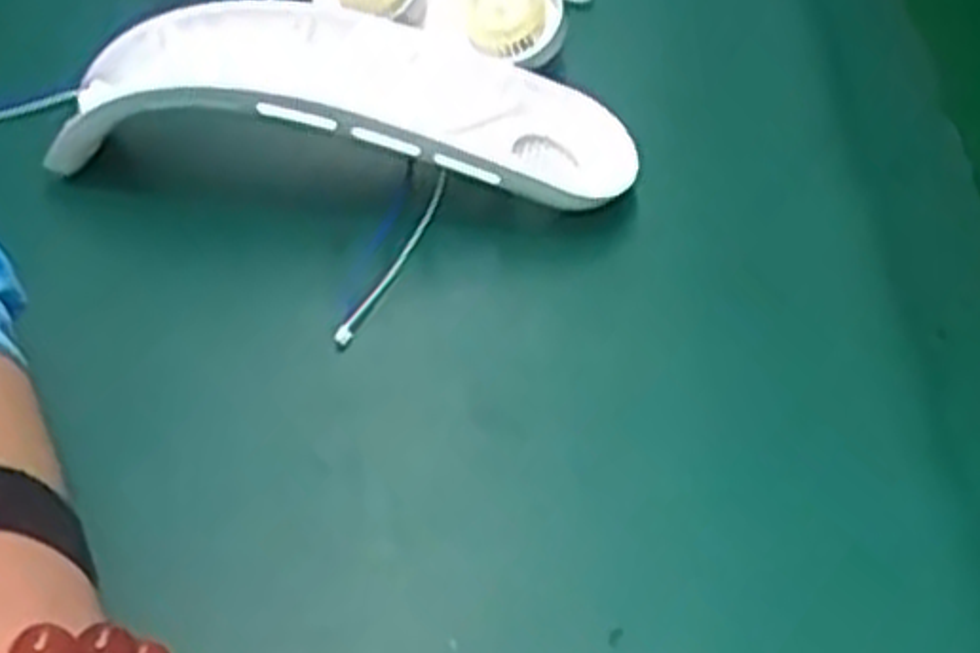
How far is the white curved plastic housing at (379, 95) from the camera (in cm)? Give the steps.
Edges: (75, 95), (632, 136)
True size ≈ 19.9 cm
Apparent size = √((632 − 75)² + (136 − 95)²) = 559 px
Focal length ≈ 1320 px
Distance = focal length × true size ÷ apparent size = 1320 × 19.9 ÷ 559 = 47.0 cm
